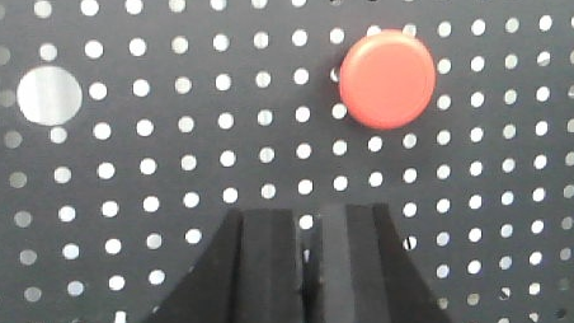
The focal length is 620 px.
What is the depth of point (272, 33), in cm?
25.2
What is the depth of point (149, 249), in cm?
25.6
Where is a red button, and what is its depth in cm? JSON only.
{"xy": [389, 69], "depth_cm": 24.7}
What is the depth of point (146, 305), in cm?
25.9
